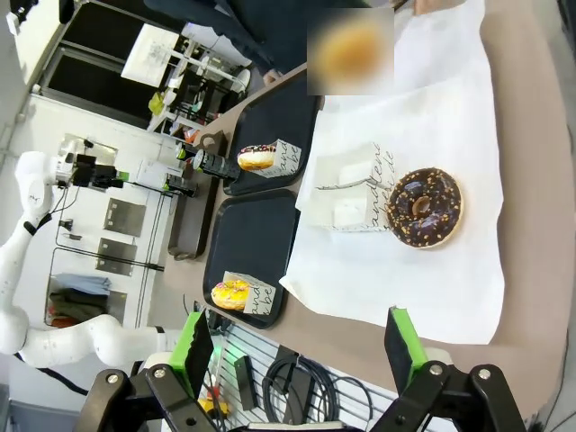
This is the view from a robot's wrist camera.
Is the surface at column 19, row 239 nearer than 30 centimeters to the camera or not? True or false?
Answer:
false
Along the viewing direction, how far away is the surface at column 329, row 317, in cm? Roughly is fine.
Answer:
It's roughly 46 centimeters from the lens.
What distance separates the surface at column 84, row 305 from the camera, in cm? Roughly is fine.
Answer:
It's roughly 325 centimeters from the lens.
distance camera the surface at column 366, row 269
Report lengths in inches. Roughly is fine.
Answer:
Around 16 inches.
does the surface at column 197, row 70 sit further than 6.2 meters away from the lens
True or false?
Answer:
false
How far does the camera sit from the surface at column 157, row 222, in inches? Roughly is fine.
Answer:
155 inches or so.
